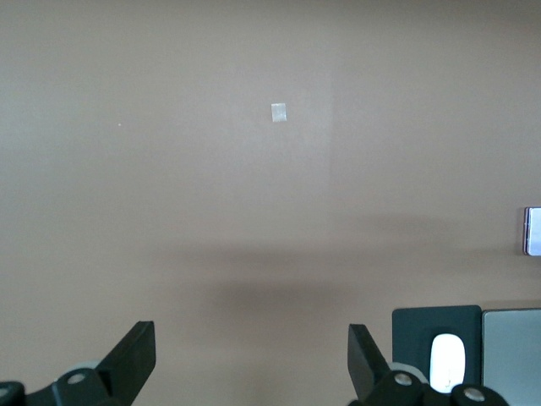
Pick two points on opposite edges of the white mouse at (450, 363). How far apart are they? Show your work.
True size: about 6.1 cm
Edges: (430, 362), (465, 364)
Apparent size = sqrt((465 - 430)^2 + (364 - 362)^2) = 35 px
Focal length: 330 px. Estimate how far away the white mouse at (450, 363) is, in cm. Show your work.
Depth = focal length * true size / apparent size = 330 * 6.1 / 35 = 57.5 cm
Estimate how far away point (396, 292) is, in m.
0.59
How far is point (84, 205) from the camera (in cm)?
58.5
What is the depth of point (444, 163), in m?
0.57
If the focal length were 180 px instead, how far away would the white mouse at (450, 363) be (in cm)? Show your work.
Depth = focal length * true size / apparent size = 180 * 6.1 / 35 = 31.4 cm
